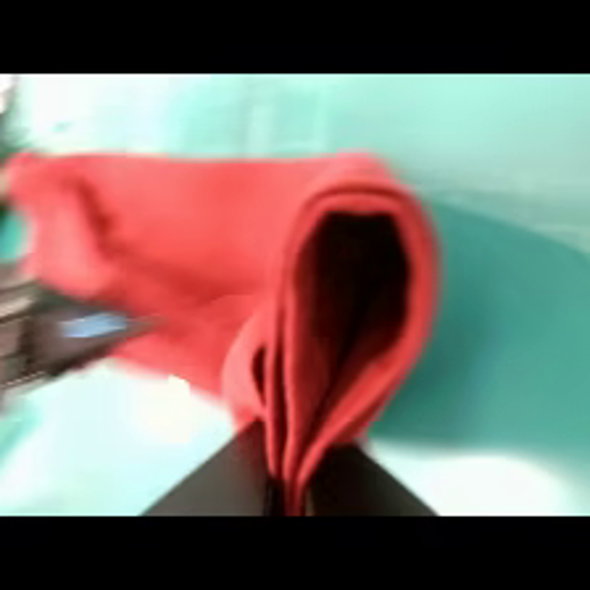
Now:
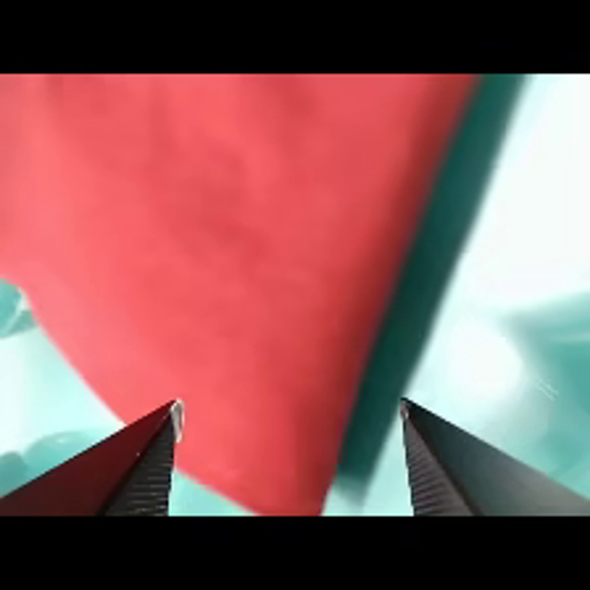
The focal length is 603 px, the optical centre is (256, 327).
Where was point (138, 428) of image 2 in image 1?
on the gripper
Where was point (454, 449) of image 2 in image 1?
on the gripper
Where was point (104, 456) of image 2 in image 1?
on the gripper
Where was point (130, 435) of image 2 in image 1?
on the gripper
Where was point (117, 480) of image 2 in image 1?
on the gripper
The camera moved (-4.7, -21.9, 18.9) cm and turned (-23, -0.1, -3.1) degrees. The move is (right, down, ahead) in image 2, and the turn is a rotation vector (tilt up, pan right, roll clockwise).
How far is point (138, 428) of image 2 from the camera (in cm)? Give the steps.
Same point in image 1: it moves with the camera, so can't triangulate
Estimated depth: about 14.6 cm
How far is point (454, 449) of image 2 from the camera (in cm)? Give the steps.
Same point in image 1: it moves with the camera, so can't triangulate
Estimated depth: about 13.7 cm
